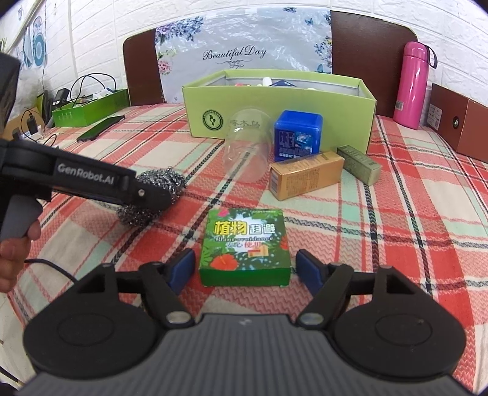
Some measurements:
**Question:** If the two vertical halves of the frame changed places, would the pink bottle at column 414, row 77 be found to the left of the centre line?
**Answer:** yes

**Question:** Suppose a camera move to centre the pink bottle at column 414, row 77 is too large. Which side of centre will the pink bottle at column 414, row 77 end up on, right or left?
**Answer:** left

